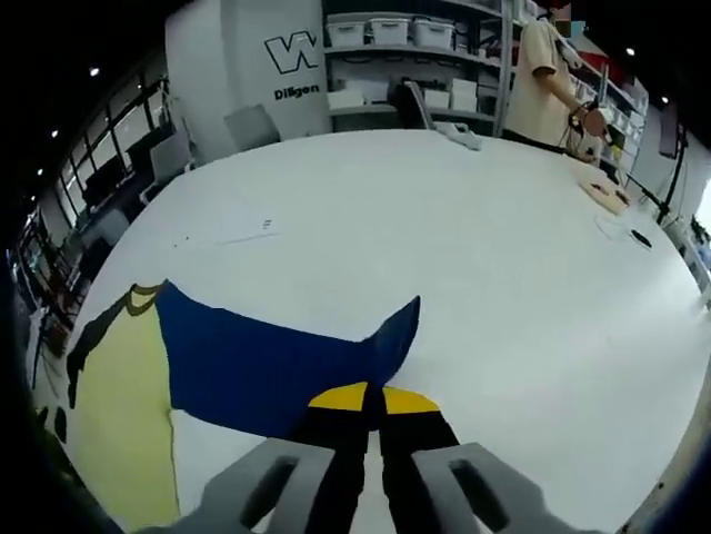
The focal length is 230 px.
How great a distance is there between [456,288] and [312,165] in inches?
18.73

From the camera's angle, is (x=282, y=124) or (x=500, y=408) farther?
(x=282, y=124)

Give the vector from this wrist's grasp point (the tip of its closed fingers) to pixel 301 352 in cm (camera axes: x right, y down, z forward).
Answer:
(-7.7, 1.6, 8.6)

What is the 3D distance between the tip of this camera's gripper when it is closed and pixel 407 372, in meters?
0.085

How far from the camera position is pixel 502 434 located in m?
0.151

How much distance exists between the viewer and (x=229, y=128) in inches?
50.02

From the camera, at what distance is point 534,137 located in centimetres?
72.1

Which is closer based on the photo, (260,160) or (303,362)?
(303,362)

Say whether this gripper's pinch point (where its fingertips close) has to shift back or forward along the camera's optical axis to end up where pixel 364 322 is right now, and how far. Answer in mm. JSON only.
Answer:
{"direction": "forward", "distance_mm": 114}

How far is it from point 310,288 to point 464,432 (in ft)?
0.744

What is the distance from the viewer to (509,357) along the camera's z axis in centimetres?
20.1

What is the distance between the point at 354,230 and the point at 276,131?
1.932 m

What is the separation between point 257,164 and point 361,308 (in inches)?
24.48

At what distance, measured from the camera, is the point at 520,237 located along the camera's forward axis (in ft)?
1.054

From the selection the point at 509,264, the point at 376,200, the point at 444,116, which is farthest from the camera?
the point at 444,116

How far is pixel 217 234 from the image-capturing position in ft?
1.209

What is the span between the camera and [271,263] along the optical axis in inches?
12.05

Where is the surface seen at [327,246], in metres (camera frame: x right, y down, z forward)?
(-0.059, -0.045, 0.322)

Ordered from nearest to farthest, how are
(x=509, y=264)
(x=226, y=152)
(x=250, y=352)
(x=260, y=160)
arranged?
(x=250, y=352), (x=509, y=264), (x=260, y=160), (x=226, y=152)

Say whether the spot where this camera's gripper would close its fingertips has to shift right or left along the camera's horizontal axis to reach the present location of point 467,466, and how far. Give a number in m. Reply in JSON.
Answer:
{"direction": "right", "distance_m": 0.018}

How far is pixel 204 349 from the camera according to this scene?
0.213 m

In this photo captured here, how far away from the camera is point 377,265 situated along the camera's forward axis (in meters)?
0.293

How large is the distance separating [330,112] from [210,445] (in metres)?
1.971

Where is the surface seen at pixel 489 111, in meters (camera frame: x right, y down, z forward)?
(1.168, -1.624, 1.620)

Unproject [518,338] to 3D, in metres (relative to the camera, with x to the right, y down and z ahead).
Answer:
(0.163, 0.065, 0.212)

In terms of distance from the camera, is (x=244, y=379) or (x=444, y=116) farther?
(x=444, y=116)

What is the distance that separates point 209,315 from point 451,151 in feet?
2.266
